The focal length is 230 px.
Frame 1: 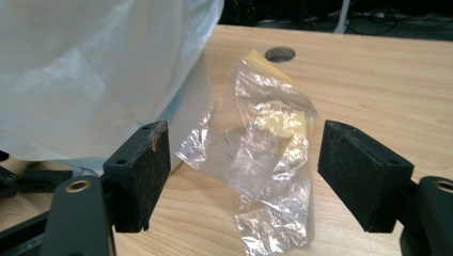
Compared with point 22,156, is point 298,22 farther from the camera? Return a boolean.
true

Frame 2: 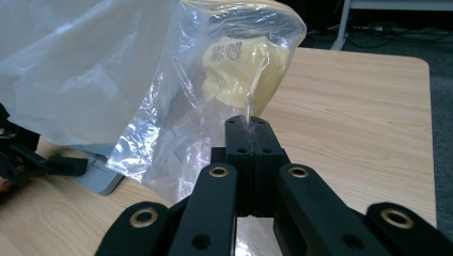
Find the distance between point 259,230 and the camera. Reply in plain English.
Seen from the camera, point 259,230 lies at a depth of 22.8 cm.

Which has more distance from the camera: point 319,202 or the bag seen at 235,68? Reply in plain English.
Measured from the camera, the farther of the bag seen at 235,68 and point 319,202 is the bag seen at 235,68.

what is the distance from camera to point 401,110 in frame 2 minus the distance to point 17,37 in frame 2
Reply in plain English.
The depth gap between point 17,37 in frame 2 and the farther point 401,110 in frame 2 is 15.7 cm.

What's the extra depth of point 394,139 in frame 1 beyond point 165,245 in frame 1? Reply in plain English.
Measured from the camera, point 394,139 in frame 1 sits behind point 165,245 in frame 1 by 3.9 cm.

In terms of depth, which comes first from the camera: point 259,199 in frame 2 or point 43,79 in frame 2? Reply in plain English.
Looking at point 259,199 in frame 2 and point 43,79 in frame 2, the camera sits closer to point 259,199 in frame 2.

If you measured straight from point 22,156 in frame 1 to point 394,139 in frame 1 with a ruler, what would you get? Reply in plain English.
The distance from point 22,156 in frame 1 to point 394,139 in frame 1 is 33.3 cm.

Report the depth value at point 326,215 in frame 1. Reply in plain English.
Looking through the camera, point 326,215 in frame 1 is about 20.0 cm away.

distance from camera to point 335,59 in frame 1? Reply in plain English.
The estimated depth of point 335,59 in frame 1 from the camera is 34.7 cm.

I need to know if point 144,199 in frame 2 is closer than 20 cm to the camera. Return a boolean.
false

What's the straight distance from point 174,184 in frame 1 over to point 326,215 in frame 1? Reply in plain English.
Taking depth into account, point 174,184 in frame 1 and point 326,215 in frame 1 are 14.8 cm apart.

